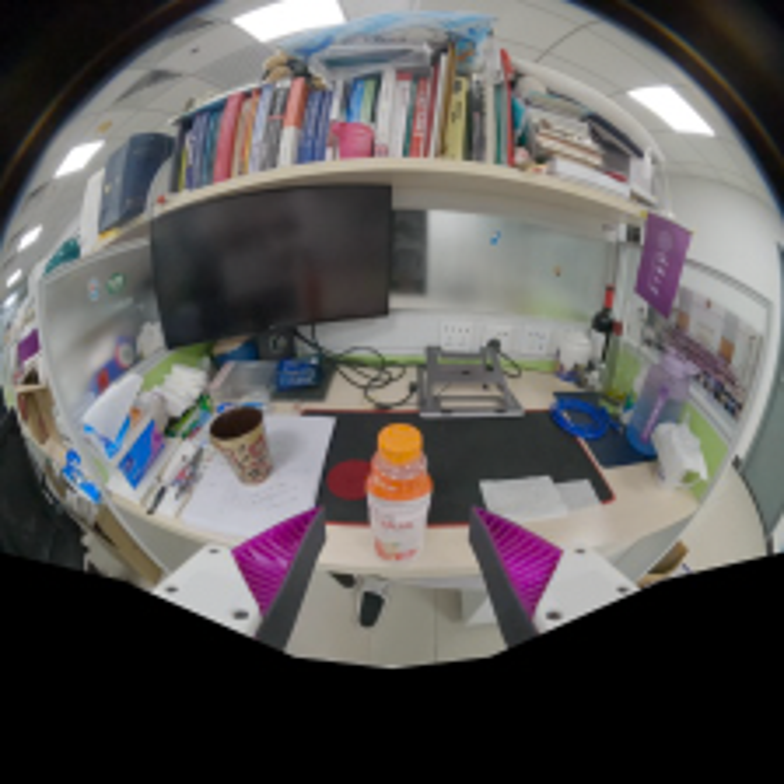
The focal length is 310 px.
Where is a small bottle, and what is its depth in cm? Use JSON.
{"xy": [400, 495], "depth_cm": 27.4}
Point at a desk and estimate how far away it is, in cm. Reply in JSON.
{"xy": [526, 467], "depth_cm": 49.4}
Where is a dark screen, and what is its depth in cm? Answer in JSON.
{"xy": [274, 257], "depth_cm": 57.5}
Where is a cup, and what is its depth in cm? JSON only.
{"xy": [243, 442], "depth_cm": 39.0}
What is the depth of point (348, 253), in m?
0.625
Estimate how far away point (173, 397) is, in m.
0.517
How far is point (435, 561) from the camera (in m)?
0.350
